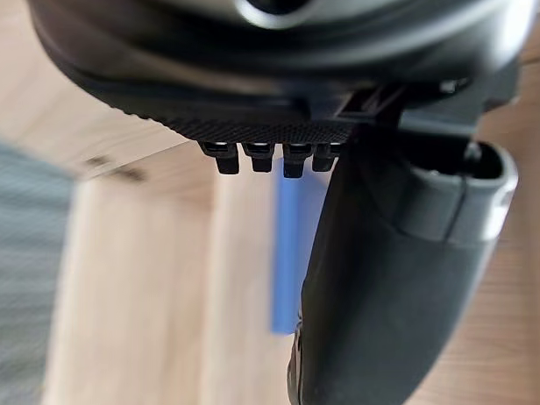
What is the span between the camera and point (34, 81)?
33.2 cm

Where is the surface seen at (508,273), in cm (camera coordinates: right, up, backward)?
(35.8, -10.7, -37.3)

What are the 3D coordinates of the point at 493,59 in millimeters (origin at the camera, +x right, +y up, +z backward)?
(35, 23, -41)

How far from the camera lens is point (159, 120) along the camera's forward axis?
0.063m

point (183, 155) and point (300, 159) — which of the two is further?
point (183, 155)

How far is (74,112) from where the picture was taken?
37.4cm

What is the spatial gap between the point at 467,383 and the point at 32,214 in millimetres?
865

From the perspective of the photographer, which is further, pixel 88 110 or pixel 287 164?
pixel 88 110

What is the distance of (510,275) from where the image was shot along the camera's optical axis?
372mm

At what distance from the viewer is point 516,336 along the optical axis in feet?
1.176

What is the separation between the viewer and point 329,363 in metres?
0.059

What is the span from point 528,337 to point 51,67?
0.707 m

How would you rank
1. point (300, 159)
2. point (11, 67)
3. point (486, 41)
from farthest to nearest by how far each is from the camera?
point (11, 67) > point (300, 159) > point (486, 41)

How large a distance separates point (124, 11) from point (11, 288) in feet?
2.324

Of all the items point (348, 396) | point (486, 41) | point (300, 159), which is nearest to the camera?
point (486, 41)

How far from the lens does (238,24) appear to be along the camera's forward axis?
3.9cm

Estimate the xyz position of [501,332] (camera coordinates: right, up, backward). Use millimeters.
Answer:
(349, -196, -370)

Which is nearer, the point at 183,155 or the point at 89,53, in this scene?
the point at 89,53

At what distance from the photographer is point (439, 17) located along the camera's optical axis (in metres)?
0.037

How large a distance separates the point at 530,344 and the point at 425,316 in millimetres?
492

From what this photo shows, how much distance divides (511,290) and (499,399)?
166 mm

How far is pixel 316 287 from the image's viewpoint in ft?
0.199

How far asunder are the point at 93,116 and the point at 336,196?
1.386 feet
